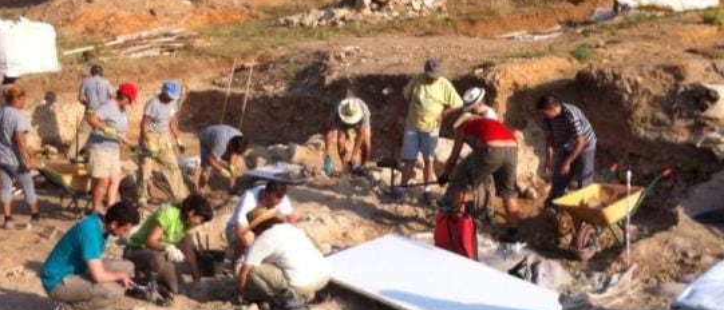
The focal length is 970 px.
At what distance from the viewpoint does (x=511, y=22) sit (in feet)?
73.1

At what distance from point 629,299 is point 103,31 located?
18.7 m

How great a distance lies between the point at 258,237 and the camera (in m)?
7.25

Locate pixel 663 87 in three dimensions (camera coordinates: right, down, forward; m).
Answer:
(3.86, -0.87, 12.42)

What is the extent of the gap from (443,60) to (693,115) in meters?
4.64

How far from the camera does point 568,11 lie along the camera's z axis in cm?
2320

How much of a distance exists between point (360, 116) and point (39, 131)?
19.4 feet

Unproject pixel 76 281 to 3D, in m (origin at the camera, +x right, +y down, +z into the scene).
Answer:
(-2.08, 0.92, 7.04)

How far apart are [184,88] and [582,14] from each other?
10892mm

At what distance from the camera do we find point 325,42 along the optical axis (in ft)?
60.6

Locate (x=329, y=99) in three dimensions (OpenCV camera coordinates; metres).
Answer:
(-0.51, -0.87, 15.27)

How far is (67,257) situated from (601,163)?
7704 millimetres

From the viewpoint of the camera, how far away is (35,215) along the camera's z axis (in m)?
9.97

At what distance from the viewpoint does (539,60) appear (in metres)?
13.8

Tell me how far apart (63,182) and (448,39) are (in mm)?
9660

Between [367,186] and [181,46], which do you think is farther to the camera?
[181,46]

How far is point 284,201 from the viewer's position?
800 centimetres

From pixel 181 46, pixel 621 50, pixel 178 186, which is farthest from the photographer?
pixel 181 46

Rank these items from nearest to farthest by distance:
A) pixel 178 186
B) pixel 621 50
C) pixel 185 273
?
1. pixel 185 273
2. pixel 178 186
3. pixel 621 50

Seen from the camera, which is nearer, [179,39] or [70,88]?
[70,88]

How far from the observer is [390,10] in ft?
75.4

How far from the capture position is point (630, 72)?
12650 mm

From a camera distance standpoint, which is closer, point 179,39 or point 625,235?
point 625,235
